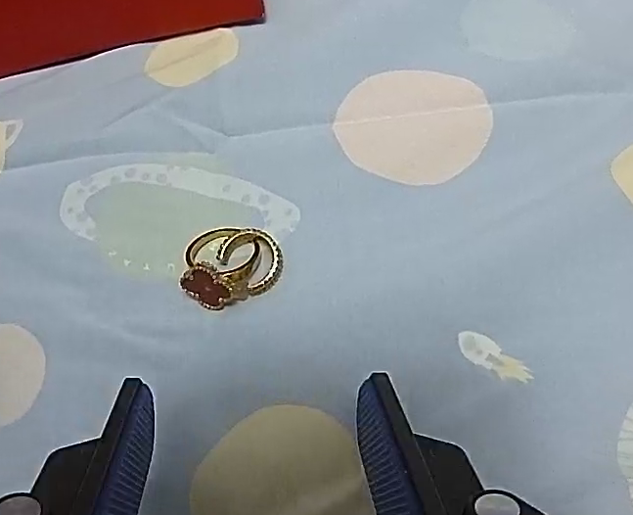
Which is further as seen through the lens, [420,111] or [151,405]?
[420,111]

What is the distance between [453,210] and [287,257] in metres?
0.047

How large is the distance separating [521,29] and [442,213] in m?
0.084

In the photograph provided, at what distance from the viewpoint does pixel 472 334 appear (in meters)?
0.146

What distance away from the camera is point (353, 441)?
13.6 cm

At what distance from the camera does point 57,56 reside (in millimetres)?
205

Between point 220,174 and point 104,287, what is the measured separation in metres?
0.048

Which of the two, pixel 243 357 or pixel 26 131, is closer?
pixel 243 357

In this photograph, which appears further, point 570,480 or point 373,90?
point 373,90

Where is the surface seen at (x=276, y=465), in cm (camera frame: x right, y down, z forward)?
(-0.9, 4.8, 13.5)

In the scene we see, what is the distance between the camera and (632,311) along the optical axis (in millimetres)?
143

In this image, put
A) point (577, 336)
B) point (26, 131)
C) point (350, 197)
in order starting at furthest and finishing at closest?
point (26, 131) → point (350, 197) → point (577, 336)

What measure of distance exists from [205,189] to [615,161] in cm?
12.3

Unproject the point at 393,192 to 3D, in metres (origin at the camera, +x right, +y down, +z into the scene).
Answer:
(0.022, -0.018, 0.168)

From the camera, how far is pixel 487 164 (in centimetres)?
16.9

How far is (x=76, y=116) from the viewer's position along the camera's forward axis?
0.637ft

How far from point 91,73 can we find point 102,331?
102 mm

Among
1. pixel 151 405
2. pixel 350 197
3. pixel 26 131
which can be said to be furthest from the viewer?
pixel 26 131

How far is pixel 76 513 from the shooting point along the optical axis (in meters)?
0.078

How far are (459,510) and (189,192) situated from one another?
4.84 inches

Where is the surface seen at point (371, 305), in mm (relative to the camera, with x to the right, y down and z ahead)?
(14, 12, 152)

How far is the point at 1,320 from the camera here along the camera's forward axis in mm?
161

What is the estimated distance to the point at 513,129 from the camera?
0.175 m
